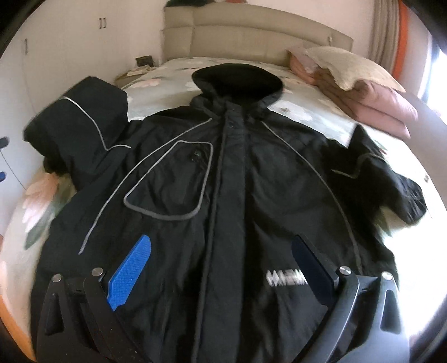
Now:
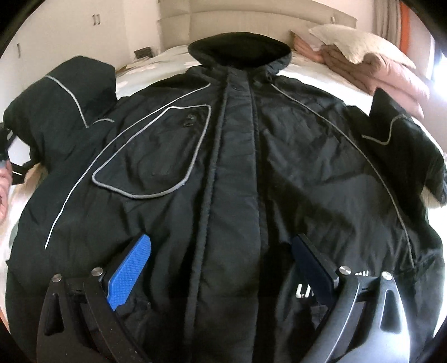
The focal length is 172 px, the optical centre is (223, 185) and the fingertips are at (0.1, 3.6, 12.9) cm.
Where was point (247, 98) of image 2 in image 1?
[240, 138]
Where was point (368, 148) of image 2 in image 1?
[334, 183]
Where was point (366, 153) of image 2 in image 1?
[332, 187]
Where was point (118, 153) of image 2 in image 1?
[142, 181]
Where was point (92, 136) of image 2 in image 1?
[114, 159]
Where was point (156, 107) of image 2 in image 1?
[166, 137]
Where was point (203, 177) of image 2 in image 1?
[209, 208]
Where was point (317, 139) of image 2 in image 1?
[292, 176]
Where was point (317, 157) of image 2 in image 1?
[289, 192]
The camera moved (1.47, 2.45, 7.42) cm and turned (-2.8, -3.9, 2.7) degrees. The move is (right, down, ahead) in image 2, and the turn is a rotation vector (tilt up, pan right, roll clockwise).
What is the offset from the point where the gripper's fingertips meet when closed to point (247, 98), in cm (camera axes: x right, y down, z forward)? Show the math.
Match in image 1: (240, 138)
Lens distortion: too large to triangulate
Depth ≈ 24.1 cm
Right of the camera ≈ 3.7 cm
Down from the camera ≈ -13.5 cm
From the fingertips = (right, down, depth) - fingertips = (3.7, -13.5, 24.1) - (0.1, 3.6, 12.9) = (3.6, -17.1, 11.2) cm
Between the fingers? no
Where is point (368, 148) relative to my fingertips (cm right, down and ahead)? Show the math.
Match in image 1: (334, 183)
Lens distortion: too large to triangulate
Depth ≈ 17.6 cm
Right of the camera ≈ 20.9 cm
Down from the camera ≈ -5.4 cm
From the fingertips = (right, down, depth) - fingertips = (20.9, -5.4, 17.6) - (0.1, 3.6, 12.9) = (20.8, -9.0, 4.7) cm
Between the fingers? no
